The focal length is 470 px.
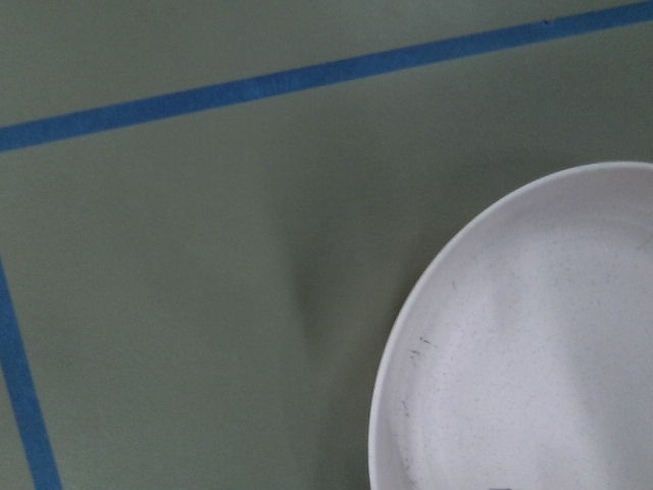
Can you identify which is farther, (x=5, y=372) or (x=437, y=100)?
(x=437, y=100)

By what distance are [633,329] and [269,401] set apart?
17.1 centimetres

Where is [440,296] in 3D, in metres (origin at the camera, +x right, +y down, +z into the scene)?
(0.047, 0.020, 0.199)

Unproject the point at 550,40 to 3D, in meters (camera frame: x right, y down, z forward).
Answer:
(0.106, -0.099, 0.225)

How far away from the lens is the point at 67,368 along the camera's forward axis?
0.19 metres

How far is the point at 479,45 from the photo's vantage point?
219 mm

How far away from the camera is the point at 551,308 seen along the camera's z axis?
0.709 ft

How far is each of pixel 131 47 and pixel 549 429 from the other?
0.804ft

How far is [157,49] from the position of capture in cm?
19.8

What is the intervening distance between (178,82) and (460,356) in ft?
0.55

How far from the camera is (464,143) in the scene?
21.7cm

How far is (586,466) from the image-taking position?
0.21 meters

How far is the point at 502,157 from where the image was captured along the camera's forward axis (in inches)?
8.66

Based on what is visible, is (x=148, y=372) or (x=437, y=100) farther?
(x=437, y=100)

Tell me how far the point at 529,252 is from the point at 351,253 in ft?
0.26

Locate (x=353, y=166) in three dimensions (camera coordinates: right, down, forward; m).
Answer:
(0.012, -0.036, 0.209)

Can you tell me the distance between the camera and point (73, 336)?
0.19 meters

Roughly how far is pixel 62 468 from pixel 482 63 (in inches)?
9.83

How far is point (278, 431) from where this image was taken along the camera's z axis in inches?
7.94

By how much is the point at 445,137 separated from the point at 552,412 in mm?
134
